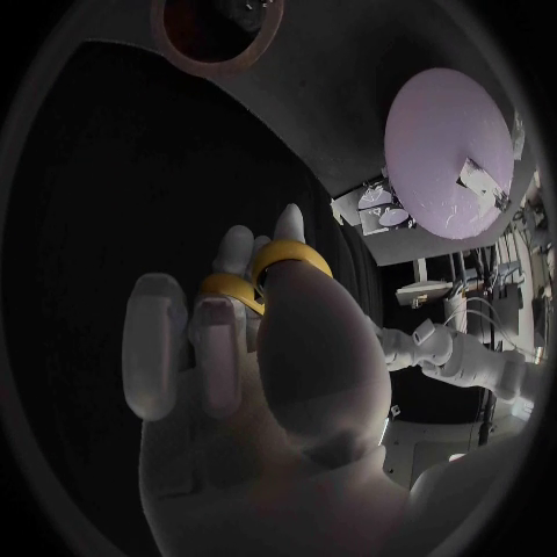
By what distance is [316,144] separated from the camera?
0.232m

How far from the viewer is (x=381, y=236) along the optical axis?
0.458 meters

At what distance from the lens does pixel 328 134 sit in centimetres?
21.1

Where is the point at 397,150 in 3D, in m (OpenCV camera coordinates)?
(0.136, -0.113, 0.118)

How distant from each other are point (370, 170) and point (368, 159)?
2.4 centimetres

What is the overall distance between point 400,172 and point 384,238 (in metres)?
0.420

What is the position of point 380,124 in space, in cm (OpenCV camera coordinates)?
(17.1, -19.9, 17.1)

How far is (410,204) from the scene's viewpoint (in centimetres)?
14.2

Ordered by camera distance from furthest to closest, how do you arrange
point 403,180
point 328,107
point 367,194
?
point 367,194 → point 328,107 → point 403,180

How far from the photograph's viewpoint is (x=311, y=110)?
18.2cm

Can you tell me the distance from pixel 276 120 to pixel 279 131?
0.74 inches

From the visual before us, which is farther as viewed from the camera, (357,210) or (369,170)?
(357,210)

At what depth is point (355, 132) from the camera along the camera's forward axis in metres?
0.197

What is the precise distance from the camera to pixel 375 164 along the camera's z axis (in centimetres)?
24.0

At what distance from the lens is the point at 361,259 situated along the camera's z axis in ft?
4.886

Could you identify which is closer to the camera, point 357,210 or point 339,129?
point 339,129

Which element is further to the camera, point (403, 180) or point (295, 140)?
point (295, 140)

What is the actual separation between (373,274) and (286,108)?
2.074m

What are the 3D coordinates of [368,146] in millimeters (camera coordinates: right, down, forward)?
(169, -189, 213)

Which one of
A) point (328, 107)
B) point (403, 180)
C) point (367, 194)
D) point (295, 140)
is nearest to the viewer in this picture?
point (403, 180)

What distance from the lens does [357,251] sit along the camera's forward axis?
1.448 metres

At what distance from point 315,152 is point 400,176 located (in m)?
0.165

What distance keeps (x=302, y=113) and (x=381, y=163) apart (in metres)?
0.175
